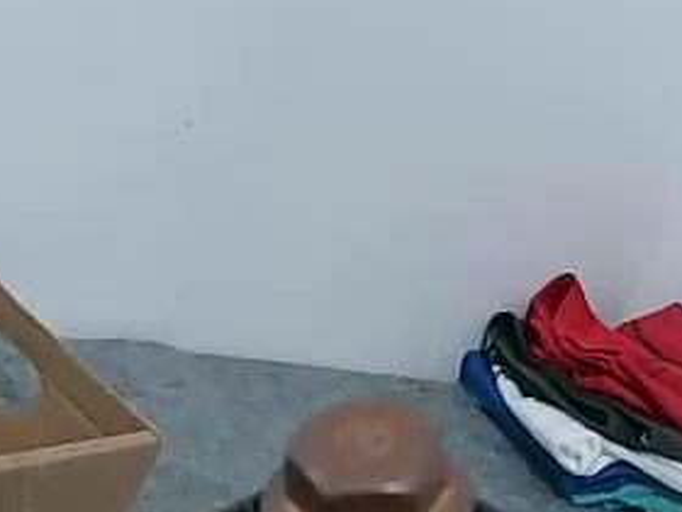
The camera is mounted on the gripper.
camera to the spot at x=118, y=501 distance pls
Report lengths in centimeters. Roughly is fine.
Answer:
42 centimeters.
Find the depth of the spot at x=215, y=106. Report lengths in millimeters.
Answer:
588 millimeters.
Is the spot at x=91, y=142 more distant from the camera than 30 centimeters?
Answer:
Yes.
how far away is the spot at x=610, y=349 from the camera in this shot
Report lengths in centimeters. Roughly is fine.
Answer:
75 centimeters.
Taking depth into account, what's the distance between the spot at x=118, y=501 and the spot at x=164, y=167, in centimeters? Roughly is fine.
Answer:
22 centimeters.
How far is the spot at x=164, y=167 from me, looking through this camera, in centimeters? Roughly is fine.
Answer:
59 centimeters.
